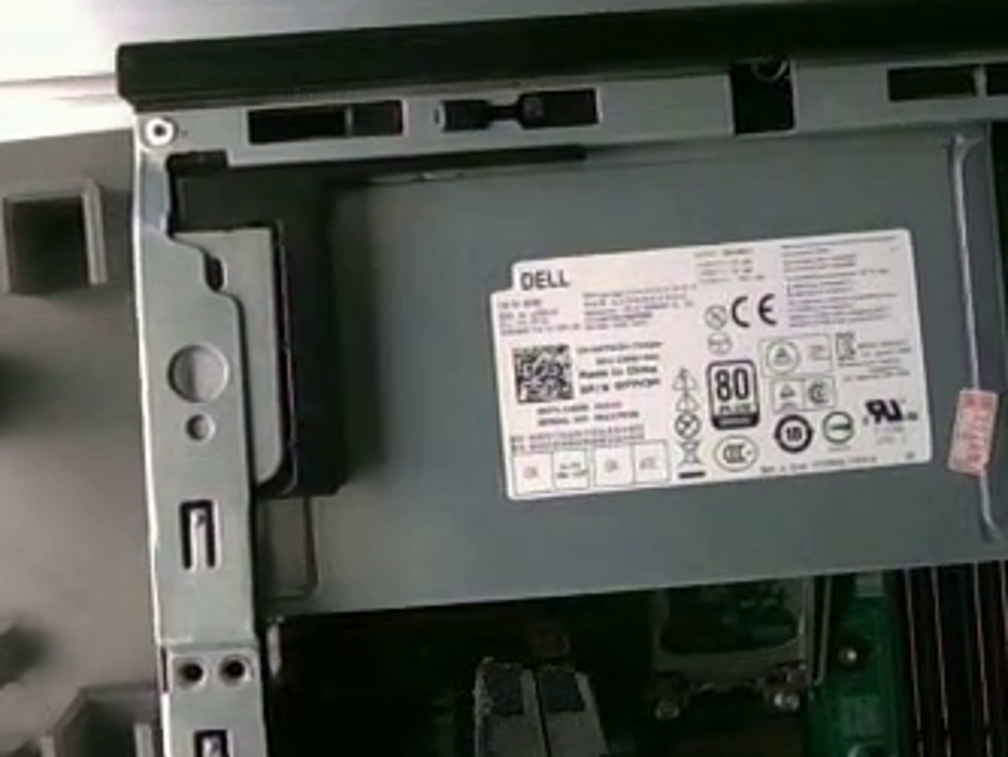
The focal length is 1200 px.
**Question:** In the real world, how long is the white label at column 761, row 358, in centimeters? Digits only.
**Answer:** 7.8

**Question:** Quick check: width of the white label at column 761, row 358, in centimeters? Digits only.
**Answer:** 4.2

